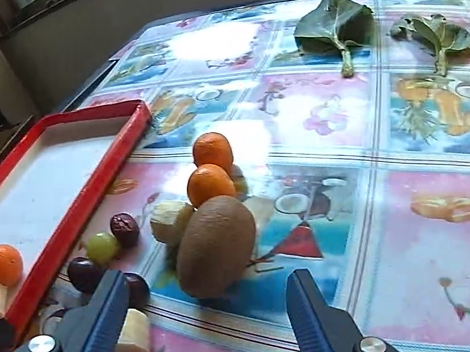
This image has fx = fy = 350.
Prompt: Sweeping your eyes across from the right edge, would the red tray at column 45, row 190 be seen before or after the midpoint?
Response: after

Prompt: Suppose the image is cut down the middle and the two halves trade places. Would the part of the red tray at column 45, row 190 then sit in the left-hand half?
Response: no

